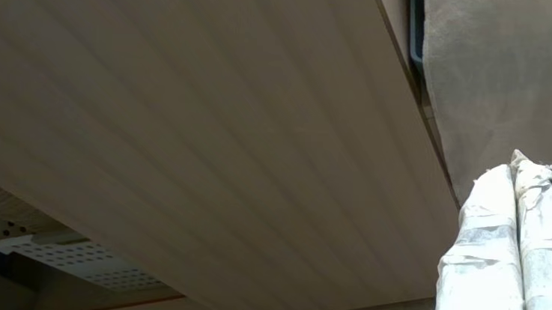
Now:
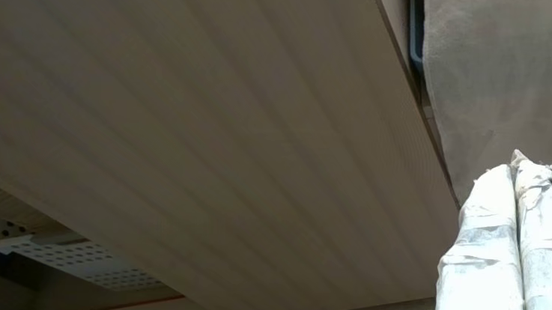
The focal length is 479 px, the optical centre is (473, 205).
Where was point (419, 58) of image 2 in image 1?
[419, 57]
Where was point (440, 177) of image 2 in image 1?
[440, 176]
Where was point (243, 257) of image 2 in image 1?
[243, 257]
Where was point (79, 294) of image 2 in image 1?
[79, 294]
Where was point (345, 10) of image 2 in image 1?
[346, 10]
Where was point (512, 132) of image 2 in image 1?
[512, 132]
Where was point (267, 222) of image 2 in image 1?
[268, 222]
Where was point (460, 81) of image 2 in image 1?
[460, 81]
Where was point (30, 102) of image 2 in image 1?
[31, 102]
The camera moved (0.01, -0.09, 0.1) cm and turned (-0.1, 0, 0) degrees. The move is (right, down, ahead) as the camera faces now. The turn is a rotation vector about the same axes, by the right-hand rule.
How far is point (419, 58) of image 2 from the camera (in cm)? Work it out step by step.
Match in image 1: (419, 57)
Lens distortion: small
Corrected for the turn = (419, 57) rotated by (0.1, 0, 0) degrees = (419, 56)
Parallax in y = 56 − 58 = -2 px, too small to triangulate
Depth by eye ≈ 39.4 cm
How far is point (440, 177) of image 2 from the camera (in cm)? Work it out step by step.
Match in image 1: (440, 176)
Lens distortion: small
Corrected for the turn = (440, 176) rotated by (0.1, 0, 0) degrees = (440, 175)
Parallax in y = 175 − 177 = -2 px, too small to triangulate
Depth by eye ≈ 48.1 cm
